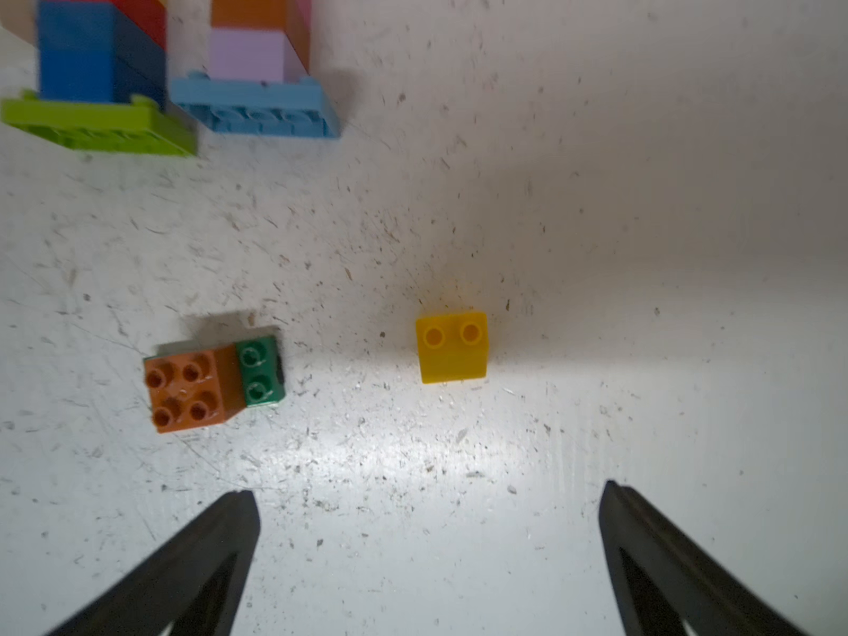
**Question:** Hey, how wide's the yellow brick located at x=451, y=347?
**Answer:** 1.3 in.

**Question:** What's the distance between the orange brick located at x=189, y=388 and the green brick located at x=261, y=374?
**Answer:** 1.2 in.

